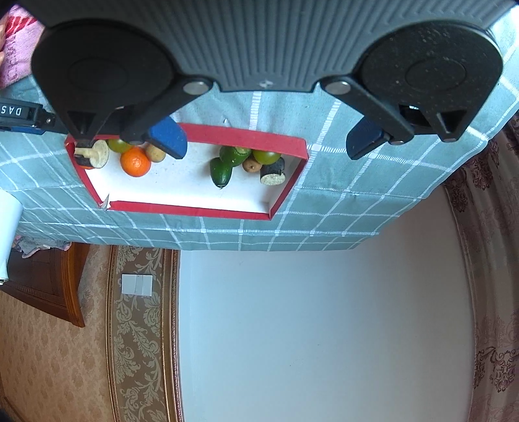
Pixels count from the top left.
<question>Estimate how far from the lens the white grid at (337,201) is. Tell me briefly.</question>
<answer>Close to 17.6 inches.</answer>
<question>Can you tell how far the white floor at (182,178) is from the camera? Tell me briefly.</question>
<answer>Approximately 14.2 inches.</answer>
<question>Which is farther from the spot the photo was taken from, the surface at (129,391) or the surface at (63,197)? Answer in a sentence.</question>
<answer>The surface at (129,391) lies farther out.</answer>
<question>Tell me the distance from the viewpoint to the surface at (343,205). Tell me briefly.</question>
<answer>Around 18.4 inches.</answer>
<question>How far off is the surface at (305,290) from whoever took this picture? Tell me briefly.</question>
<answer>About 34.6 inches from the camera.</answer>
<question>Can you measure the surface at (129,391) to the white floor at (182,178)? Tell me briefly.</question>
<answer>40.0 inches or so.</answer>
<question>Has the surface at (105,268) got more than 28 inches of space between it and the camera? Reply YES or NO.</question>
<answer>YES</answer>
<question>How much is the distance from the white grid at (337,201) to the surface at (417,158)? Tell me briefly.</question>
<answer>Straight line: 6.9 inches.</answer>
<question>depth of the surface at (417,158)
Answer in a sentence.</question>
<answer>It's 12.7 inches away.</answer>
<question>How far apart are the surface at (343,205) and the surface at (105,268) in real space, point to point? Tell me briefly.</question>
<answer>Best guess: 45.3 inches.</answer>
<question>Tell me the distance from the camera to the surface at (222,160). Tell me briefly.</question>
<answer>11.2 inches, roughly.</answer>
